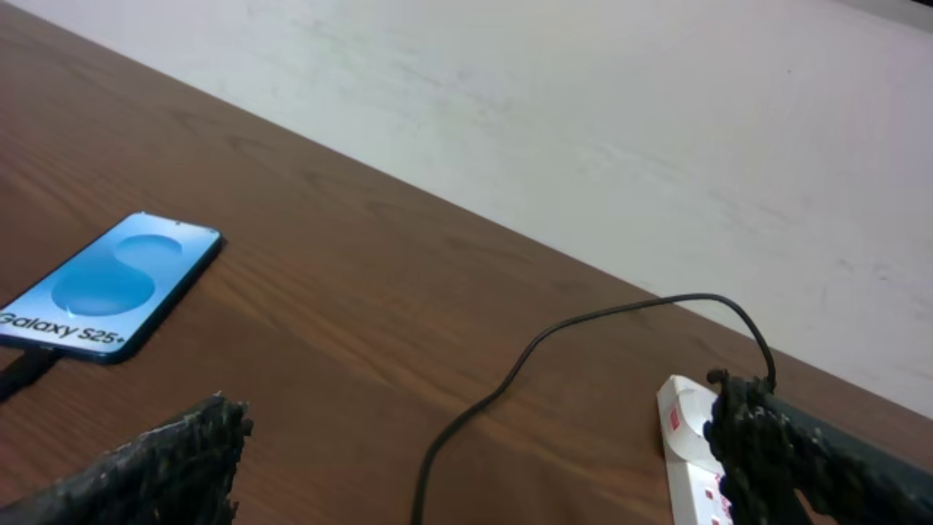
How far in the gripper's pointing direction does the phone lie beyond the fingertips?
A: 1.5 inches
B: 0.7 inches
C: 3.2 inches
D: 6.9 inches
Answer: D: 6.9 inches
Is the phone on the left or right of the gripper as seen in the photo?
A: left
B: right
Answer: A: left
